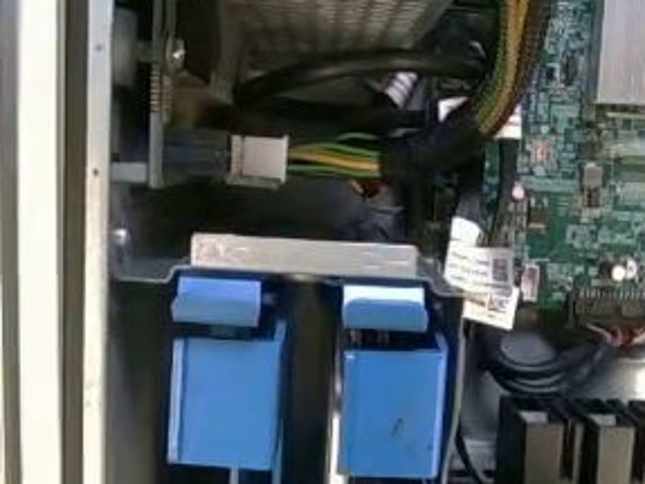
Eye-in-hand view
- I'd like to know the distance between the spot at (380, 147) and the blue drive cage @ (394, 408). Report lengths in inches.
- 3.5 in
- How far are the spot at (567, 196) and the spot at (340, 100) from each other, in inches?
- 3.4 in
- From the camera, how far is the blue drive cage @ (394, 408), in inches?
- 7.0 in
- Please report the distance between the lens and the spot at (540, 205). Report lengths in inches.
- 12.3 in
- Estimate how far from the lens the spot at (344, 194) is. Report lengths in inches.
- 10.3 in
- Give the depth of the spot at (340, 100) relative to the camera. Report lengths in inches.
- 12.4 in
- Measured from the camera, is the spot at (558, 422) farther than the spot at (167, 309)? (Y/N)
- Y
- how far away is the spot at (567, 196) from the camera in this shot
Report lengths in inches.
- 12.3 in
